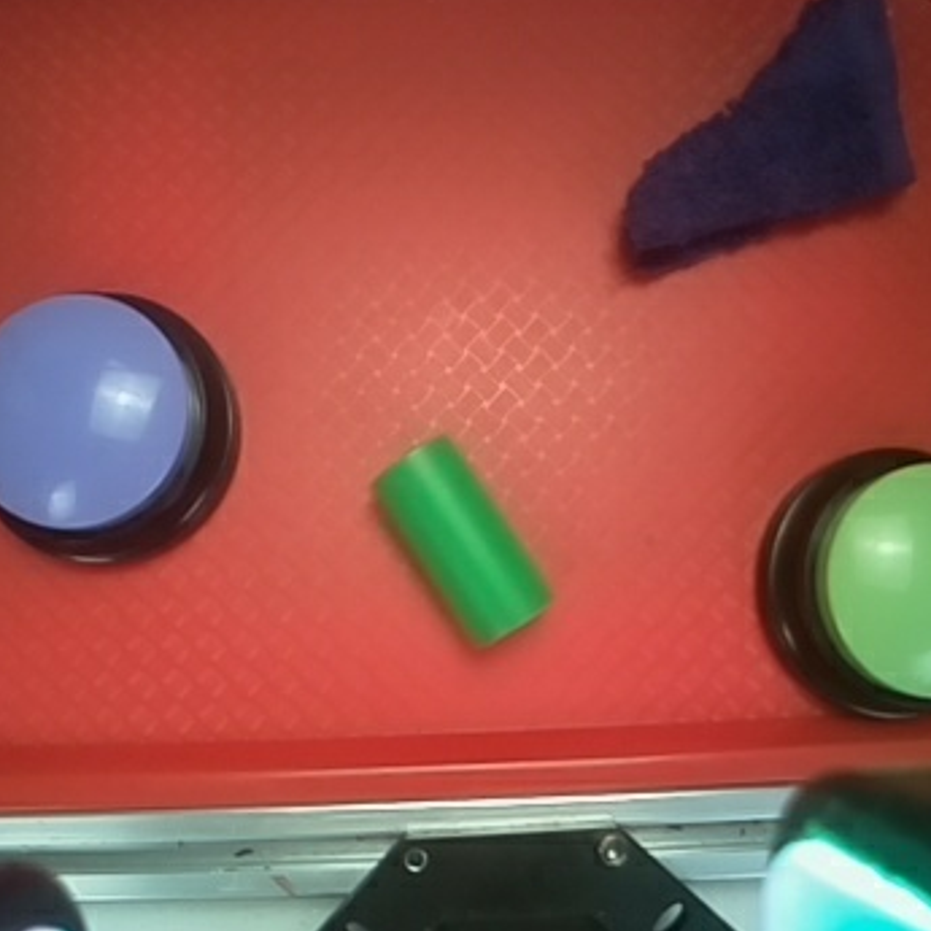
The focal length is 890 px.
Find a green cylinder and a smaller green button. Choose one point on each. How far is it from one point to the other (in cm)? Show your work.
Green cylinder: at (460, 541), depth ≈ 27.3 cm
Smaller green button: at (929, 581), depth ≈ 25.6 cm
Difference across the image ≈ 13.8 cm
Depth difference = 27.3 - 25.6 = 1.7 cm
Straight-line distance = √(difference across the image² + depth difference²) = √(13.8² + 1.7²) = 13.9 cm
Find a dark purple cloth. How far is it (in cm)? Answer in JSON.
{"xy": [778, 141], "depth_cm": 28.0}
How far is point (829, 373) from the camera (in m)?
0.292
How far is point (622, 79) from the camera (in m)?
0.296
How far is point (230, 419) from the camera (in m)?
0.278
